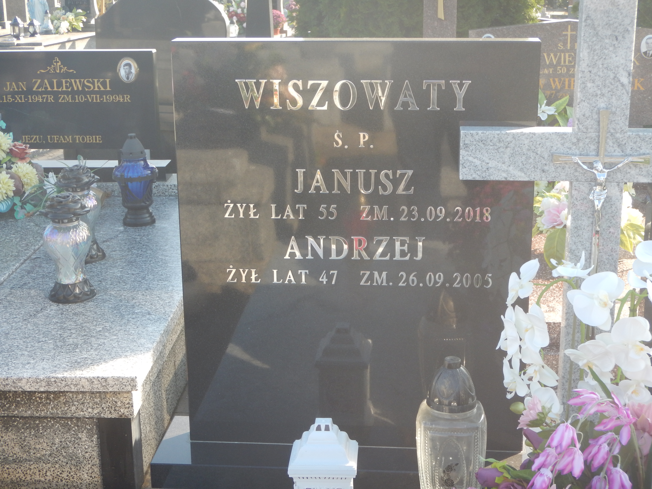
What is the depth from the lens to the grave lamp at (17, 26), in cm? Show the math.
Edges: (16, 16), (16, 39)
Physical span across the line of sight ≈ 24.9 cm
Apparent span = 39 - 16 = 23 px
Focal length ≈ 1060 px
Distance from the camera = focal length · physical span / apparent span = 1060 · 24.9 / 23 = 1147.6 cm
